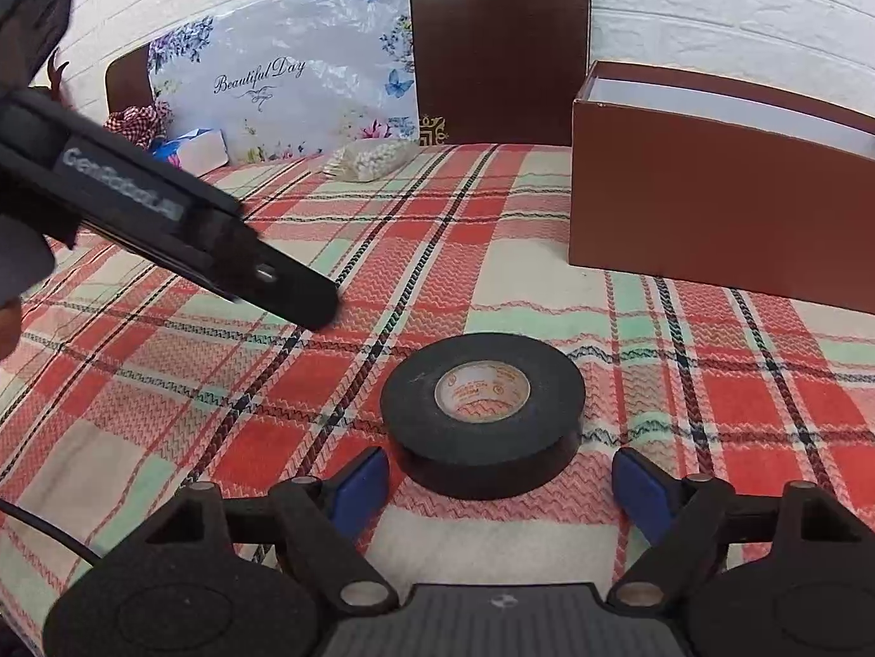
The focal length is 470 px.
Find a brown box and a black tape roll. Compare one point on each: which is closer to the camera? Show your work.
Brown box: at (714, 179), depth ≈ 23.3 cm
Black tape roll: at (482, 414), depth ≈ 15.9 cm
Comparison: 15.9 < 23.3
Closer: black tape roll
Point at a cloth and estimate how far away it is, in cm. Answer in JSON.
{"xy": [140, 383], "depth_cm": 20.4}
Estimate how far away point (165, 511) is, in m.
0.07
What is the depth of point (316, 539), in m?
0.07
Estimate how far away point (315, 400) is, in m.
0.20
